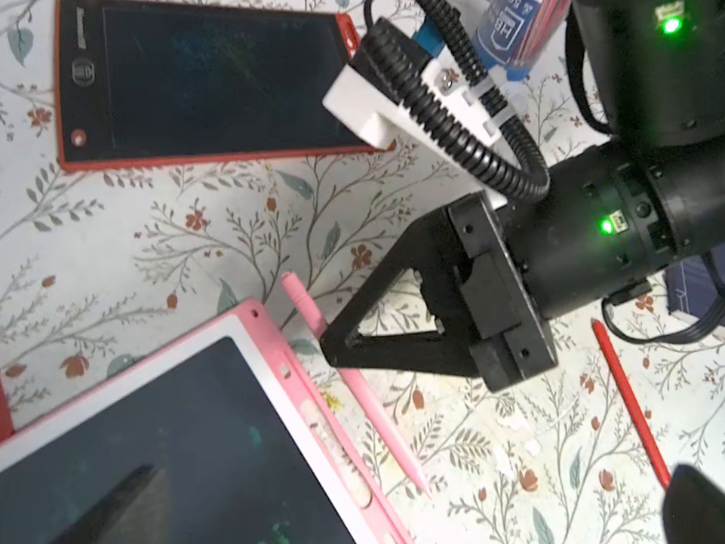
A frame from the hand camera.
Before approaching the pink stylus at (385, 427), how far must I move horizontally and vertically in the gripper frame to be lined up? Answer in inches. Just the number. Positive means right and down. (-0.5, 4.7)
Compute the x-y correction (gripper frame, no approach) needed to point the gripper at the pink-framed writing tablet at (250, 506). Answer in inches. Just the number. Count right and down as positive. (-3.1, 5.8)
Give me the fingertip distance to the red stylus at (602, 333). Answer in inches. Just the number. 12.4
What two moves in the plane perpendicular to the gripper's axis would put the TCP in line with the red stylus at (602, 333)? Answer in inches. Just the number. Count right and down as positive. (5.5, 6.4)
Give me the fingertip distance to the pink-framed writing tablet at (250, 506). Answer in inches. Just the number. 7.6
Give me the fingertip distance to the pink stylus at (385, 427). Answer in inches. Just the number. 6.6
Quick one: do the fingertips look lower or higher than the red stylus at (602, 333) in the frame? lower
